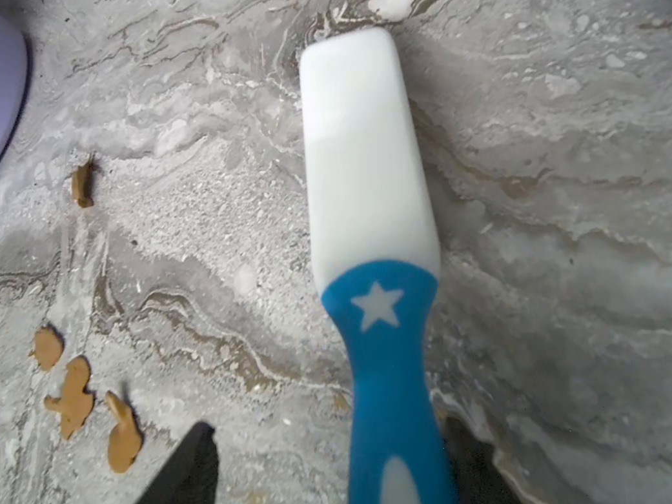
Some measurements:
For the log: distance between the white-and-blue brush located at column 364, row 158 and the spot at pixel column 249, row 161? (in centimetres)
~8.5 centimetres
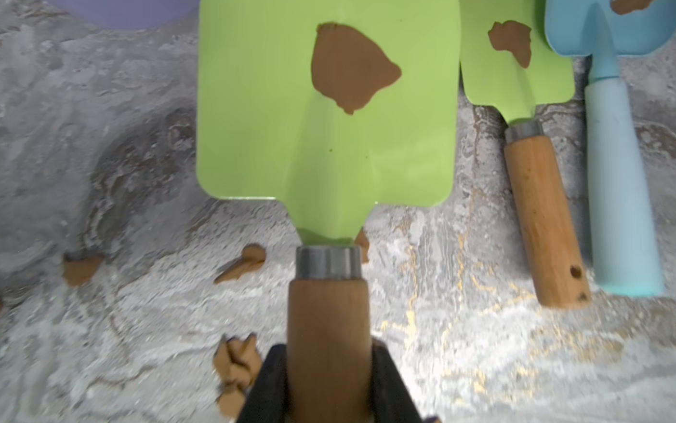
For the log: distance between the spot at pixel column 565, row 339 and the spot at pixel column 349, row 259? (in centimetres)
~17.2 centimetres
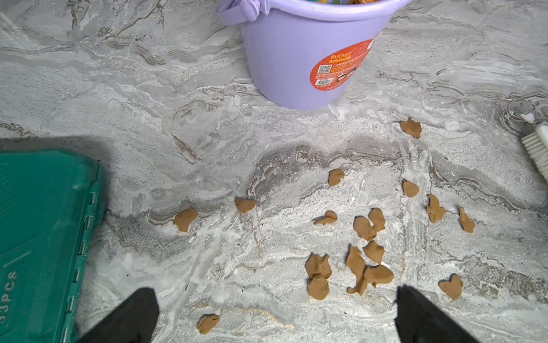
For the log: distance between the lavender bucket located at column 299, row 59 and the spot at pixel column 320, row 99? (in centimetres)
~8.9 centimetres
